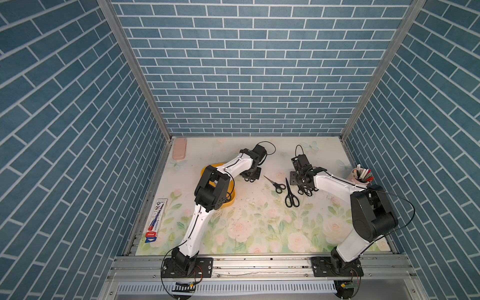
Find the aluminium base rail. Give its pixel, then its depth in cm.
(240, 278), 73.5 cm
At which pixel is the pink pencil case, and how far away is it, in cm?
(179, 149), 113.6 cm
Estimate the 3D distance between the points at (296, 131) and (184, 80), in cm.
75.0
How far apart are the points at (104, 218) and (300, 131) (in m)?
1.123
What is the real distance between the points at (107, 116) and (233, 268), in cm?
80.1
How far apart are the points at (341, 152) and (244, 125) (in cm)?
64.5
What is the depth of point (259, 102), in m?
1.067
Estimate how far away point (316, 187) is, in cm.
67.2
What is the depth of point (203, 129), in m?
1.231
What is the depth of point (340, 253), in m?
0.648
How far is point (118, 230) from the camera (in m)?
0.795
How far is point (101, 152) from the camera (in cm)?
70.2
